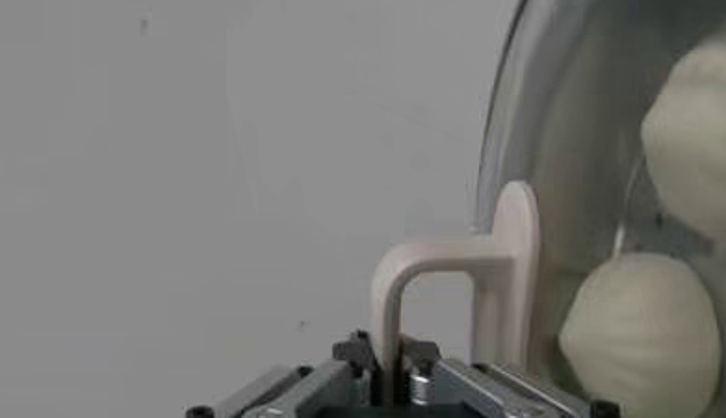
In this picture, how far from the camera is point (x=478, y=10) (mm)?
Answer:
485 millimetres
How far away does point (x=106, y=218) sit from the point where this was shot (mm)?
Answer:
476 millimetres
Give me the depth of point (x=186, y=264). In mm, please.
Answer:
484 millimetres
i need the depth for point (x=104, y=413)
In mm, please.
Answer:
489 millimetres
